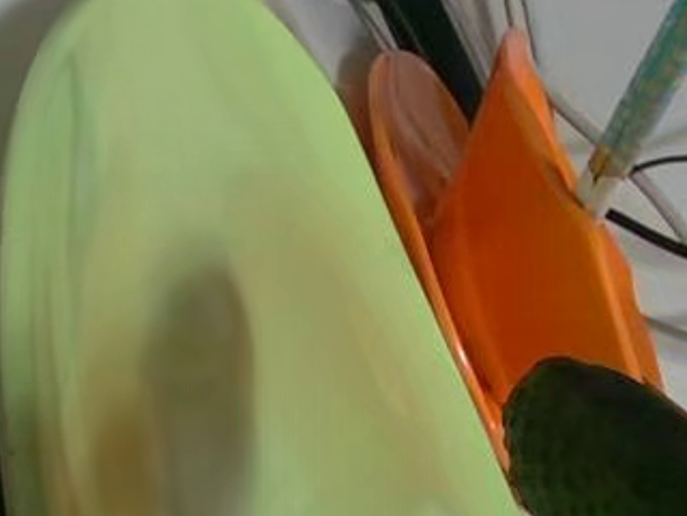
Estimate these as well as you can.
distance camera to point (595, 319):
28.9 cm.
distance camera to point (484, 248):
31.6 cm.
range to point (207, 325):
14.1 cm.
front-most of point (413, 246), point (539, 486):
Point (539, 486).
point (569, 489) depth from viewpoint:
8.7 cm.
